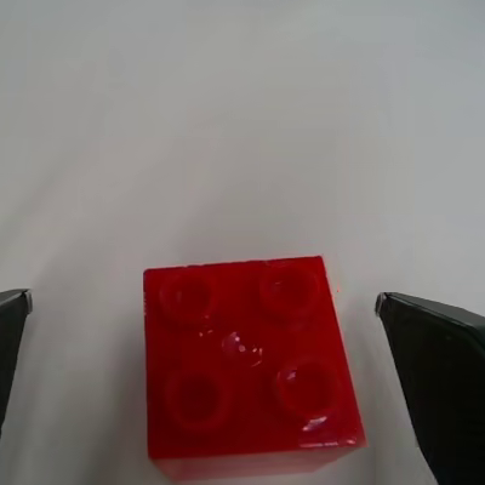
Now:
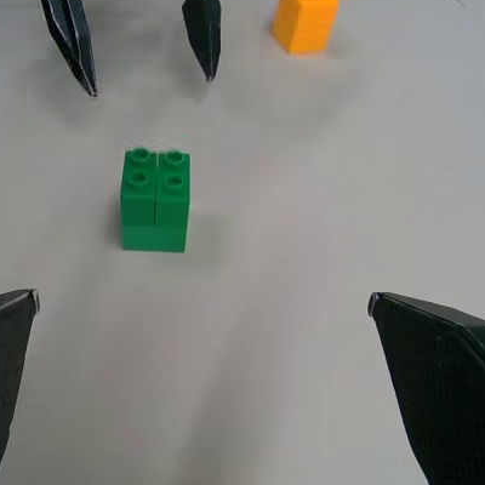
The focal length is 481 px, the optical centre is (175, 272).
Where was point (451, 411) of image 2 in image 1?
on the gripper
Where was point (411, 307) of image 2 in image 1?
on the gripper
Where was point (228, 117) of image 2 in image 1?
out of view
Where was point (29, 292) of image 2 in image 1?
on the gripper
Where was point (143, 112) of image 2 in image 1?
out of view
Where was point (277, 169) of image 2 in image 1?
out of view
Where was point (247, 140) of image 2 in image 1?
out of view
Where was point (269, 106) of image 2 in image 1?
out of view
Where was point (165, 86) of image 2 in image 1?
out of view
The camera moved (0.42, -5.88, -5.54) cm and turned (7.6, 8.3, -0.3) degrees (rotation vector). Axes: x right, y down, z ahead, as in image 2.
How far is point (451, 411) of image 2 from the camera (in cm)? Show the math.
Match in image 1: it moves with the camera, so can't triangulate
Estimated depth: about 7.3 cm
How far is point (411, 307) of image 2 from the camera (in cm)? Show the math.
Match in image 1: it moves with the camera, so can't triangulate
Estimated depth: about 8.5 cm
